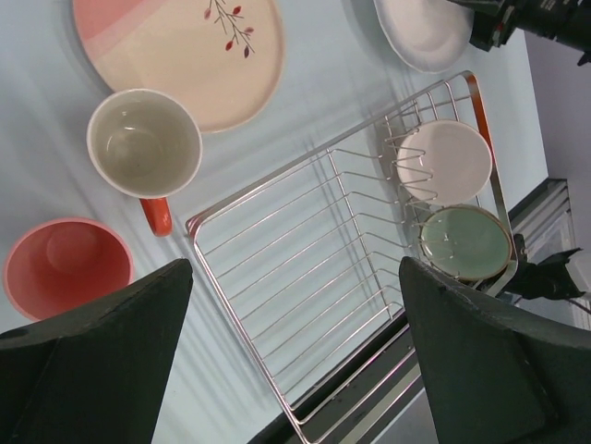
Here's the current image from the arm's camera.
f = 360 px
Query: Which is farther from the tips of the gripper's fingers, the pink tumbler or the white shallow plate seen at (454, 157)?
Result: the white shallow plate
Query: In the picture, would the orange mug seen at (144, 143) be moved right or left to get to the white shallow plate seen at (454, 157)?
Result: right
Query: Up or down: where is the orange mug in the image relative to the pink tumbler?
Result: up
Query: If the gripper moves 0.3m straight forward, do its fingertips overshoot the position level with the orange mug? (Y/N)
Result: Y
